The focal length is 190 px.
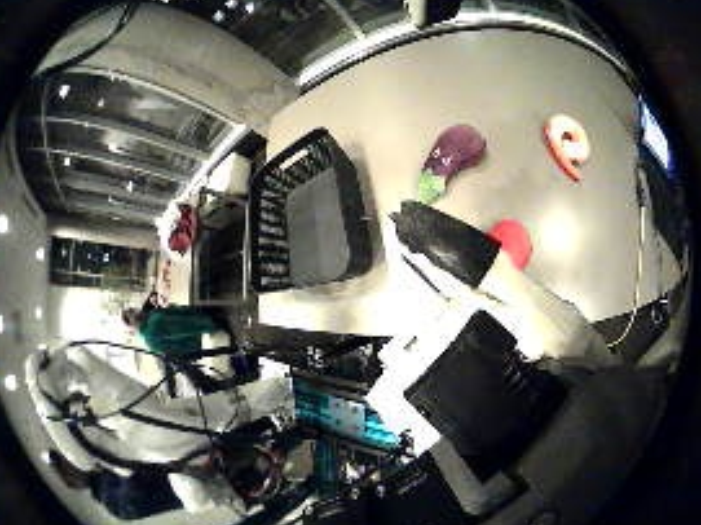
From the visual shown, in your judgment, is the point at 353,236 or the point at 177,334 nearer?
the point at 353,236

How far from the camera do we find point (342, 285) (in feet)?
1.587

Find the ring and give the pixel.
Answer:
[565,143]

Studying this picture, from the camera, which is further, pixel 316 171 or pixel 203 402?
pixel 316 171

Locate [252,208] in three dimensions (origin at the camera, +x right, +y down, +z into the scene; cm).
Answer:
(-27.8, -15.8, 50.5)

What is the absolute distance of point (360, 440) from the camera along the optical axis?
336 millimetres

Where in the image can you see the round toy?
[513, 241]

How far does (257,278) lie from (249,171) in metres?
1.961

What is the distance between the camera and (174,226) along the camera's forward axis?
1.204m

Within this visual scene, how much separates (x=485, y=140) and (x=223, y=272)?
2.544 meters

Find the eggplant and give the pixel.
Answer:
(453, 151)

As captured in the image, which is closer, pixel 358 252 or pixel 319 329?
pixel 358 252

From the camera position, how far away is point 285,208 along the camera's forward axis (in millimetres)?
619

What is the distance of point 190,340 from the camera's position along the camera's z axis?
1.545m

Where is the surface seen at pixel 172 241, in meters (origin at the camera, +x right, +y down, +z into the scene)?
(-1.343, -0.167, 1.114)

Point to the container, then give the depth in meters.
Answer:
[311, 208], 0.559 meters

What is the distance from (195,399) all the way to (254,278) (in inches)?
12.97

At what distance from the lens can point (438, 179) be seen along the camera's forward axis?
0.349 meters

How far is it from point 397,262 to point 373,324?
0.149 meters

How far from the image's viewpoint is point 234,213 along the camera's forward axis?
2.091 metres

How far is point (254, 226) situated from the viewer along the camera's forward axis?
503 mm
